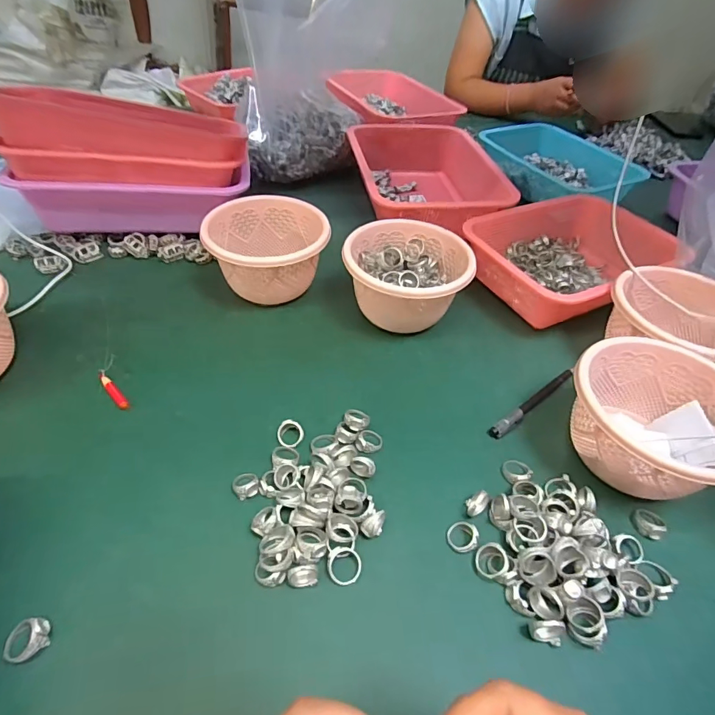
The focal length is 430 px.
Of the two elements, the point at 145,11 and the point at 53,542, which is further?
the point at 145,11

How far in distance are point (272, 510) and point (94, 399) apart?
22.2 centimetres

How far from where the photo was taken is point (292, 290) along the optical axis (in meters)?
0.536

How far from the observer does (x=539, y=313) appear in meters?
0.537

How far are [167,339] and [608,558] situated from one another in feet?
1.558

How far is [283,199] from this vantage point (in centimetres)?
57.3

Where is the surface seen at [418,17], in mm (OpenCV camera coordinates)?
(239, -1341, 1712)

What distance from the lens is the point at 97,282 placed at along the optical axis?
568mm

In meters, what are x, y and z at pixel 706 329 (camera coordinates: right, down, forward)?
(0.404, -0.033, 0.501)

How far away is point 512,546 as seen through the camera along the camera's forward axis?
1.132ft

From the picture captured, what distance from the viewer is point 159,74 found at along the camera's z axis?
64.94 inches

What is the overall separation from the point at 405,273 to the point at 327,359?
0.140 m

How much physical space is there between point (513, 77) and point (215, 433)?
125.8 cm

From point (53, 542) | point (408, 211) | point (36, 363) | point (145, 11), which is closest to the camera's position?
point (53, 542)

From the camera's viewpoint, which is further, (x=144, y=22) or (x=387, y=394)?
(x=144, y=22)

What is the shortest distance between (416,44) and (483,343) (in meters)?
1.787

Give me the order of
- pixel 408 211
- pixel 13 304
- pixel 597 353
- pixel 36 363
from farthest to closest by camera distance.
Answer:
1. pixel 408 211
2. pixel 13 304
3. pixel 36 363
4. pixel 597 353

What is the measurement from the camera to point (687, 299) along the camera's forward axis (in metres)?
0.518

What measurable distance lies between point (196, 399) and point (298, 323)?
0.510 ft

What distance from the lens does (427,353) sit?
503 mm

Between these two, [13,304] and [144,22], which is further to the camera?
[144,22]

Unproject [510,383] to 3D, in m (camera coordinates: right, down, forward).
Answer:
(0.167, 0.028, 0.474)

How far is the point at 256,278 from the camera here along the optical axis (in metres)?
0.504
